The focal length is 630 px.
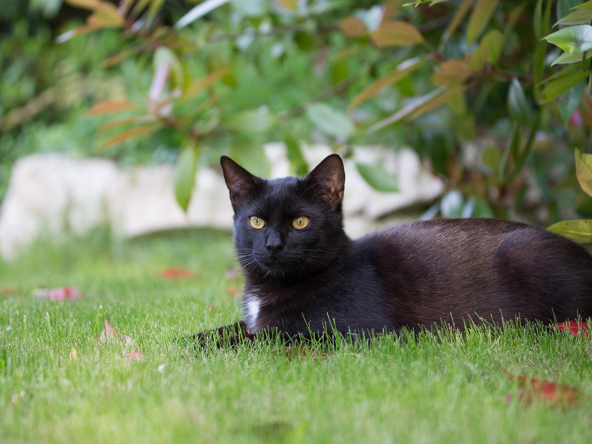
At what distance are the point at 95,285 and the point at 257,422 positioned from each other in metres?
2.88

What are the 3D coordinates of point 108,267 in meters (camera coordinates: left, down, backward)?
(1.61, 0.39, -5.44)

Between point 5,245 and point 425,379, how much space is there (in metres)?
5.42

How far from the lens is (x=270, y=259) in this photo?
2358mm

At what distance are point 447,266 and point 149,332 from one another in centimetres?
115

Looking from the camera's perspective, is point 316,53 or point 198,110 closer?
point 198,110

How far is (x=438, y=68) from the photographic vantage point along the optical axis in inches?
135

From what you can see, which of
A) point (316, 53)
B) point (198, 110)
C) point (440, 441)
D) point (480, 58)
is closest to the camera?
point (440, 441)

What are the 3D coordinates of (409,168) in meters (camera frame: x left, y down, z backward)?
(-0.95, -0.44, -5.29)

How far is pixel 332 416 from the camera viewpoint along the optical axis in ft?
4.90

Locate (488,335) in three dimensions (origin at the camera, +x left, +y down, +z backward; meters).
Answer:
(-0.63, 0.37, -2.08)

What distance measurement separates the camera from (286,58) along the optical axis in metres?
4.74

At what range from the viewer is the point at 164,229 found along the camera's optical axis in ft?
19.2

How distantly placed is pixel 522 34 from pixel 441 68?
951mm

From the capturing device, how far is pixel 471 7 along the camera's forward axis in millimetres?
3621

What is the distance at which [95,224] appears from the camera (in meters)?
5.86

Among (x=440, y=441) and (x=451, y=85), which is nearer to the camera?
(x=440, y=441)

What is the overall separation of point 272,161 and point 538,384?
13.5ft

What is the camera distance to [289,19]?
3541 mm

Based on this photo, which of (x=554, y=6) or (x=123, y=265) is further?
(x=123, y=265)

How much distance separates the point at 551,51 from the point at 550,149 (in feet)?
4.89

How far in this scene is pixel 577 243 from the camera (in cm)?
275

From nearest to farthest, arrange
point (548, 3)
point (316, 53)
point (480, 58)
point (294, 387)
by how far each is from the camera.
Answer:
point (294, 387), point (548, 3), point (480, 58), point (316, 53)
